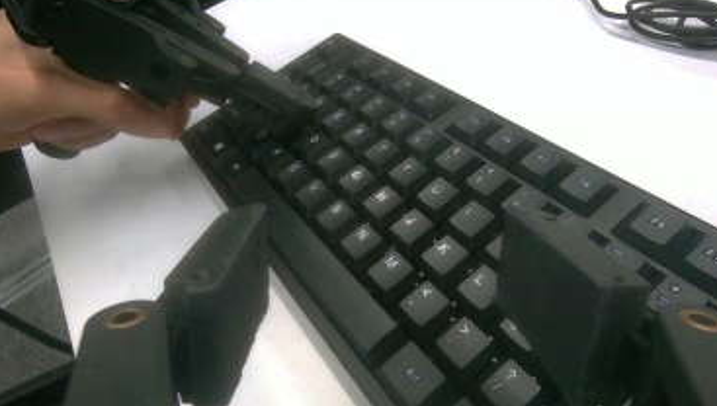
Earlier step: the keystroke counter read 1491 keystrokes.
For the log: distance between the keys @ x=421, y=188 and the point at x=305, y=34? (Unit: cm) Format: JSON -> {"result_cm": 20.7}
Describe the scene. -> A black computer keyboard lies at an angle on a white table, with dark gripper jaws in the foreground. At the upper left, a hand is next to another black gripper-like device reaching over the keys. A coiled black cable sits in the top right corner.
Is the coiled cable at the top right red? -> No, it's black.
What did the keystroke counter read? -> It read 1491 keystrokes.
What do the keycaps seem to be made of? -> Plastic
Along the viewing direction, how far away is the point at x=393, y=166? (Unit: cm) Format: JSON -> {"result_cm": 20.0}
